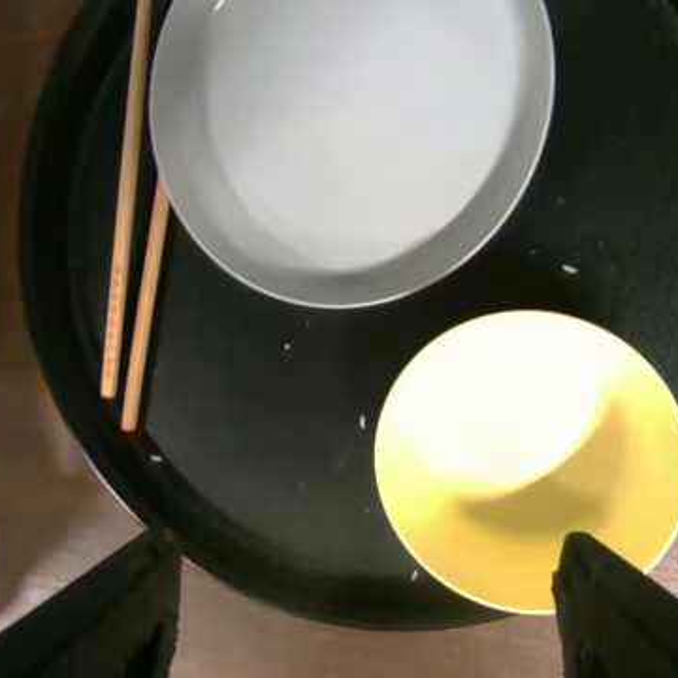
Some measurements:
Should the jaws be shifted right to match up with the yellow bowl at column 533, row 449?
Yep
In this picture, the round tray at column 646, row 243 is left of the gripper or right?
Right
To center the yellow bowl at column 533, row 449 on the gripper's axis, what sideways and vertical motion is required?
3.0 inches right / 3.6 inches down
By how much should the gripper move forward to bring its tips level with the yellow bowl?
6.4 inches
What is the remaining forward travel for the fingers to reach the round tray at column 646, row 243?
7.2 inches
